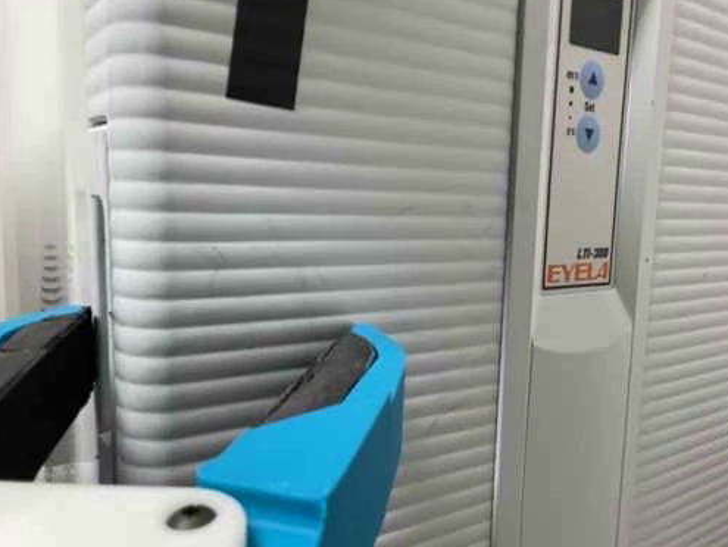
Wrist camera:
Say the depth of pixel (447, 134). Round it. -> 20 centimeters
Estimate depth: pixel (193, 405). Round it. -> 17 centimeters
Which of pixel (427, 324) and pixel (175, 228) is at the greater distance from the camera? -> pixel (427, 324)
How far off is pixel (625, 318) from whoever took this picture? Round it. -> 26 centimeters
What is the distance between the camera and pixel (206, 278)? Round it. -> 17 centimeters
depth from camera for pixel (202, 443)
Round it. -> 17 centimeters
